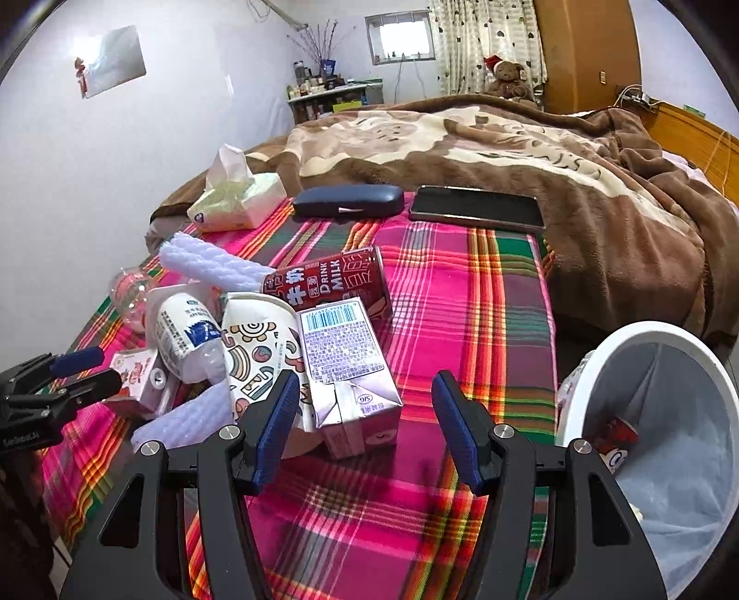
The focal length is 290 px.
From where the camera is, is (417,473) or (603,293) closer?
(417,473)

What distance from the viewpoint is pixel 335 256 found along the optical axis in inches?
7.39

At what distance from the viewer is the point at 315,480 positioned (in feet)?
0.439

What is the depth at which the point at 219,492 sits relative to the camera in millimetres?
51

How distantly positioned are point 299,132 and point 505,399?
104.5 centimetres

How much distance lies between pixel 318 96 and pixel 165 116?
134.0 centimetres

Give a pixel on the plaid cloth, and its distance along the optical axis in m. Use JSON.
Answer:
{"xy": [462, 296], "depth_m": 0.214}

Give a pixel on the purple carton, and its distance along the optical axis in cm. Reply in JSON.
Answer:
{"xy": [347, 365], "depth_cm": 12.5}

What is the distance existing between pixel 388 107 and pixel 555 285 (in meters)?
1.369

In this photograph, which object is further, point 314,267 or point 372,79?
point 372,79

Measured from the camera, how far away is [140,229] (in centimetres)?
109.0

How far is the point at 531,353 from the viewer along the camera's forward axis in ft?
0.541

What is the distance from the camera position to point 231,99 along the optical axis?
138.3 cm

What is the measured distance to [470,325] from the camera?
19.2cm

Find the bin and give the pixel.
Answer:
(656, 416)

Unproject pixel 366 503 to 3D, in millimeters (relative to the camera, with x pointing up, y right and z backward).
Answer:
(-101, 2, -121)

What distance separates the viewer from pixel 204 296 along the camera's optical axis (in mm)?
195

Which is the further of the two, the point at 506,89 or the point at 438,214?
the point at 506,89

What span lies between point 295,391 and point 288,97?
2.601 meters

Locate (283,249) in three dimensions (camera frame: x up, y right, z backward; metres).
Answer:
(0.065, -0.089, -0.312)
